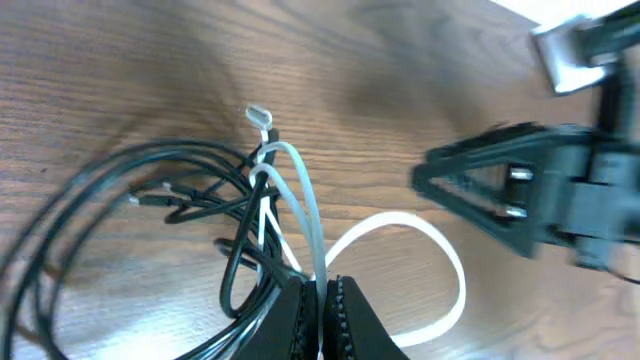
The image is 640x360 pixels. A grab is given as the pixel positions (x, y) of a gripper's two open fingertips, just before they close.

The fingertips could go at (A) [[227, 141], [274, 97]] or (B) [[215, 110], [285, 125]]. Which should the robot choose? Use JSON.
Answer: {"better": "B", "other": "blocked"}

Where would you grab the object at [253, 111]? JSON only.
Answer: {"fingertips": [[216, 108], [283, 132]]}

